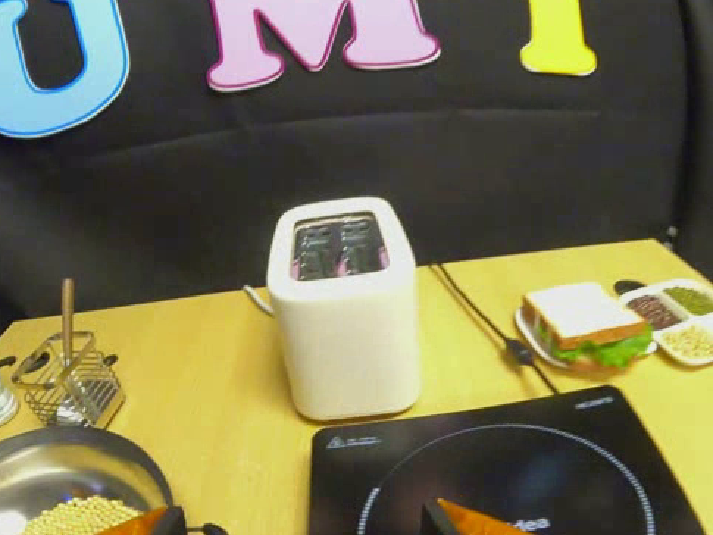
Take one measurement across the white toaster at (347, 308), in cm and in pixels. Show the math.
Real size ≈ 11.7 cm
Edges: (276, 317), (416, 300)
Size in pixels = √((416 − 276)² + (317 − 300)²) = 141 px
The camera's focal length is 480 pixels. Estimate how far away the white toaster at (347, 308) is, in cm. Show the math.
Depth = focal length × real size ÷ size in pixels = 480 × 11.7 ÷ 141 = 39.8 cm
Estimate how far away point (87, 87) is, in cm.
62.4
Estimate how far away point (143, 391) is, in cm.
55.6
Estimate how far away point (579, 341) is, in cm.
41.7
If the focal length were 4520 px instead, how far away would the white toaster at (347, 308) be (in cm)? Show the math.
Depth = focal length × real size ÷ size in pixels = 4520 × 11.7 ÷ 141 = 375.1 cm
